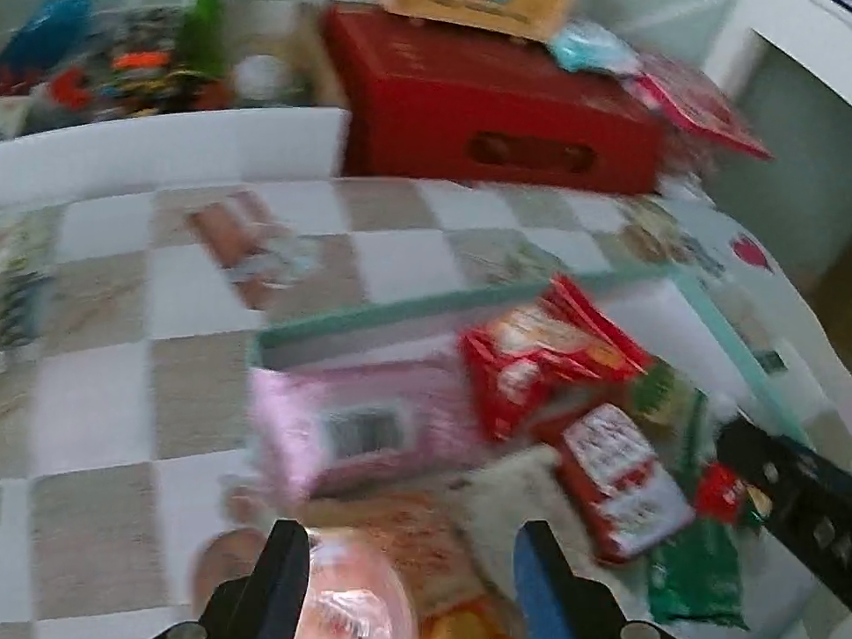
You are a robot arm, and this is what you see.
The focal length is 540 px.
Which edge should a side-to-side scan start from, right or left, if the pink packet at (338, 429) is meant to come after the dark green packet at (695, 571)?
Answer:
right
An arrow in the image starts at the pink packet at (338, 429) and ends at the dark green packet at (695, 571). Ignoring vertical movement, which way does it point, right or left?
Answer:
right
